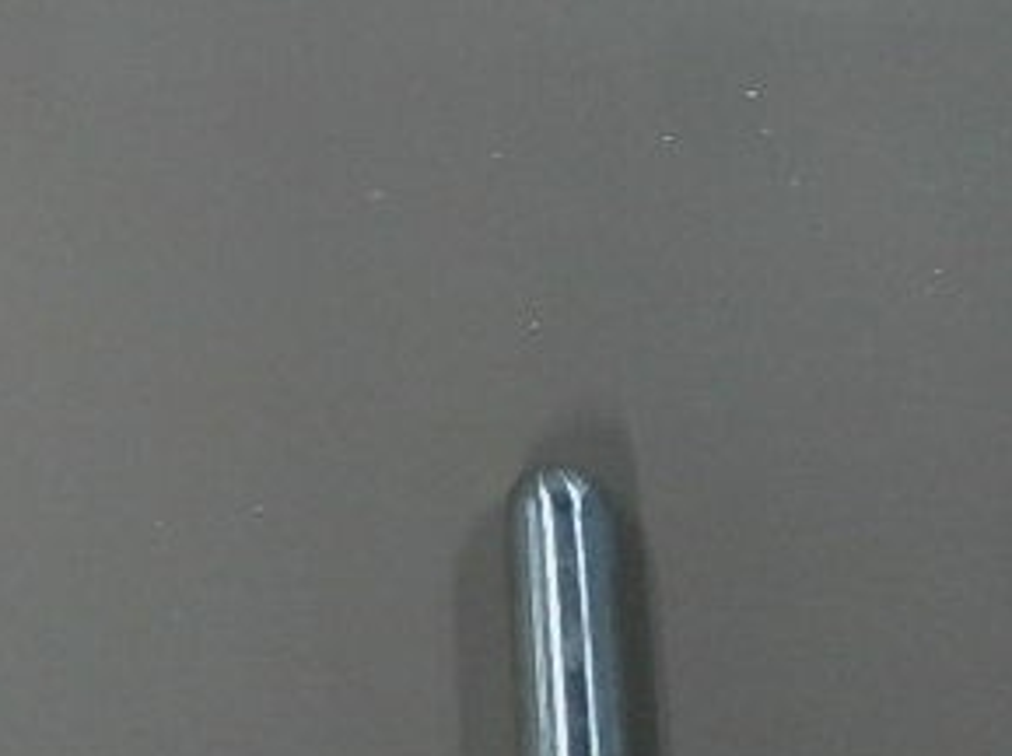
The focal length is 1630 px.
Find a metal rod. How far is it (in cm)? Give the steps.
Pixel: (562, 516)
Opposite edges: (523, 736), (624, 731)
Size in pixels = √((624 - 523)² + (736 - 731)²) = 101 px
True size ≈ 2.2 cm
Depth = focal length · true size / size in pixels = 1630 · 2.2 / 101 = 35.5 cm
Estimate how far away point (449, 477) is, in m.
0.381
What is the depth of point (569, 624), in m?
0.362
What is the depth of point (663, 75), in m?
0.406
